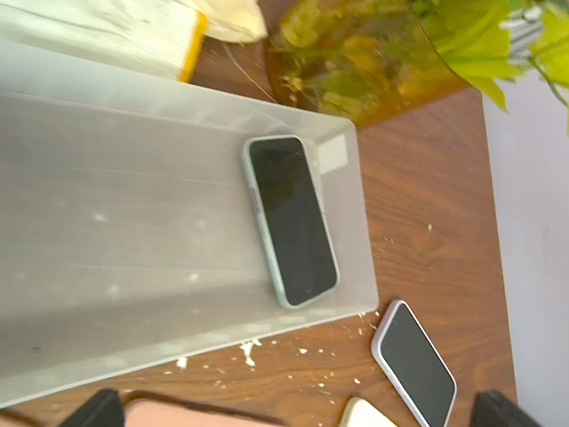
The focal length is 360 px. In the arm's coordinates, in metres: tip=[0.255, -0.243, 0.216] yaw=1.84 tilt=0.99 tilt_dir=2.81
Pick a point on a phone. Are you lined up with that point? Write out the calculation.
Phone: pixel (405, 354)
Where the gripper would land if it went straight down: (97, 335)
Gap right in the image ≈ 0.326 m
Gap up in the image ≈ -0.035 m
Image right, in the arm's axes = (cos(yaw), sin(yaw)) = (cos(1.84), sin(1.84)) = (-0.266, 0.964)
Image up, in the arm's axes = (-sin(yaw), cos(yaw)) = (-0.964, -0.266)
Move = gap right * image right + gap up * image up = 0.326 * (-0.266, 0.964) + (-0.035) * (-0.964, -0.266) = (-0.053, 0.324) m
New position = tip + move = (0.255, -0.243) + (-0.053, 0.324) = (0.202, 0.081) m
Length of the move = sqrt((-0.053)^2 + 0.324^2) = 0.328 m
Lined up (within 0.02 m)? 0.328 >= 0.02, so no
